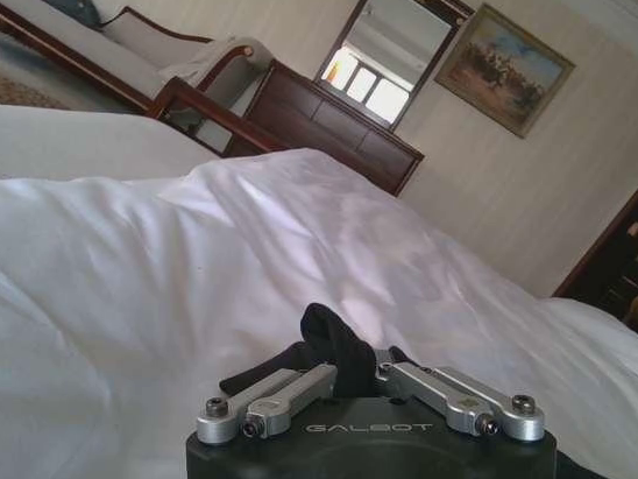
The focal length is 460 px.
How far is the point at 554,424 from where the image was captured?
440 mm

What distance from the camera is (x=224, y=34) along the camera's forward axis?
338.1 cm

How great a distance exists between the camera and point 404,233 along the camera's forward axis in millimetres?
922

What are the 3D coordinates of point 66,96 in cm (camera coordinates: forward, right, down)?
(280.3, -150.9, -85.8)

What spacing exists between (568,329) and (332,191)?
26.76 inches

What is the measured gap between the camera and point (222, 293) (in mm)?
292

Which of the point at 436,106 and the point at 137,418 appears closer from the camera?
the point at 137,418

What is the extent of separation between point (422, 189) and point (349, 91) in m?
0.91

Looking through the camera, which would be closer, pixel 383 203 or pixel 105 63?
pixel 383 203

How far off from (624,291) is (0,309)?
13.446 ft

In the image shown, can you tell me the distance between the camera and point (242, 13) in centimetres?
334.4

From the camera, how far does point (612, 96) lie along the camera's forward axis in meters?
3.29

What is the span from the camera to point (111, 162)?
904 mm

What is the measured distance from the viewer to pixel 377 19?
10.772 feet

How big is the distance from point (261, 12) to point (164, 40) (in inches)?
28.10

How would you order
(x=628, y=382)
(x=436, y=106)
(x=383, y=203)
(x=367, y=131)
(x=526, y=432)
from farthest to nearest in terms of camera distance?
(x=436, y=106)
(x=367, y=131)
(x=383, y=203)
(x=628, y=382)
(x=526, y=432)

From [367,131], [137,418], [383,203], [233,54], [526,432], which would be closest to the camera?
[526,432]

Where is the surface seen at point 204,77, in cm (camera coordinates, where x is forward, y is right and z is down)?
(274.2, -67.2, -95.1)

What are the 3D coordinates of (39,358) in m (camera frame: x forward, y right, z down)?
(0.153, -0.093, 0.039)

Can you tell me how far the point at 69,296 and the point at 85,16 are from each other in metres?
3.64

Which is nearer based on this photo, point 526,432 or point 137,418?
point 526,432

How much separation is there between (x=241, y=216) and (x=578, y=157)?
3637 mm

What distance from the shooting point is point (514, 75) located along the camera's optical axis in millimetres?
3311
